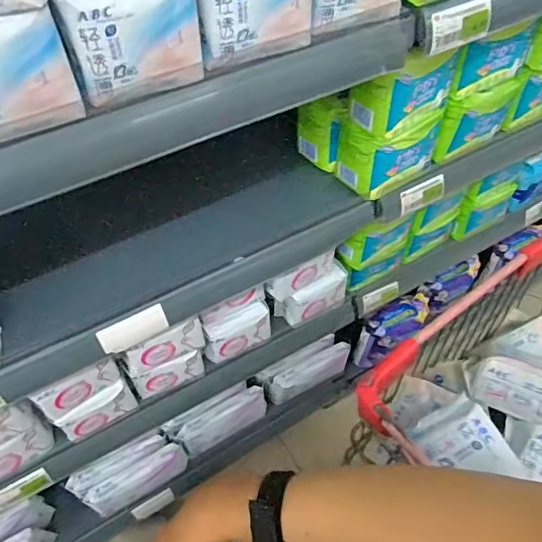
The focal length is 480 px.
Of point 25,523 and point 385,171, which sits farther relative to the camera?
point 25,523

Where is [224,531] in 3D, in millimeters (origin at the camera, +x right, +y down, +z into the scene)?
(-37, 207, 379)

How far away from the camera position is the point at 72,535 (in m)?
0.859

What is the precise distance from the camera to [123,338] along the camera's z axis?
1.876 ft

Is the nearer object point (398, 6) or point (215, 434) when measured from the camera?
point (398, 6)

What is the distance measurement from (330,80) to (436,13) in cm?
12.8

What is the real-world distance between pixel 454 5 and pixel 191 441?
78.4 centimetres

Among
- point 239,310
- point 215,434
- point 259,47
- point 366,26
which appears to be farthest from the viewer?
point 215,434

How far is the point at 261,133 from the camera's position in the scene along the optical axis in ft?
2.289

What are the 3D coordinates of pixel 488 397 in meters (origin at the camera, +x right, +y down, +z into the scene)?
(0.228, 0.133, 0.509)

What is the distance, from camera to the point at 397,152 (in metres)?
0.630

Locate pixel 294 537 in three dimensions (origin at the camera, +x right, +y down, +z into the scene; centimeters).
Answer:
(1.7, 19.2, 34.6)

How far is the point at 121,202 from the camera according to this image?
2.060ft

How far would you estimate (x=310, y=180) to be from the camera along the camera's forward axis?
705 millimetres

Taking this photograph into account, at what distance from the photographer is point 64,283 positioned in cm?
60.8

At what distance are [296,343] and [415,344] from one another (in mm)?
379

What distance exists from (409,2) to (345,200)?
0.855ft

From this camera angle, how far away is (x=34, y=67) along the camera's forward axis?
12.98 inches

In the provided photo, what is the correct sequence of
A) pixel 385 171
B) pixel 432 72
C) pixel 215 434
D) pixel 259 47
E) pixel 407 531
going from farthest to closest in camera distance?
pixel 215 434 > pixel 385 171 > pixel 432 72 > pixel 259 47 > pixel 407 531

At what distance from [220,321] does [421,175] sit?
364mm

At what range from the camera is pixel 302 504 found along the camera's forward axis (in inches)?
13.76

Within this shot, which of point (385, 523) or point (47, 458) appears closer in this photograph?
point (385, 523)

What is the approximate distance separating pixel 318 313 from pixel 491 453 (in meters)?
0.421
